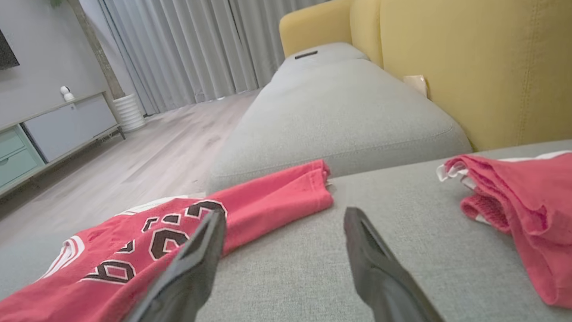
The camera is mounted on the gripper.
From the lens, the surface at (221, 172) is about 0.638 m away.
Given the surface at (65, 183) and the surface at (469, 283), the farther one from the lens is the surface at (65, 183).
Along the camera's viewing axis, the surface at (199, 77) is 3.801 m out.
The camera is separated from the surface at (97, 262) by 0.313 m.
Of the pair the surface at (49, 86) and the surface at (395, 183), the one farther out is the surface at (49, 86).
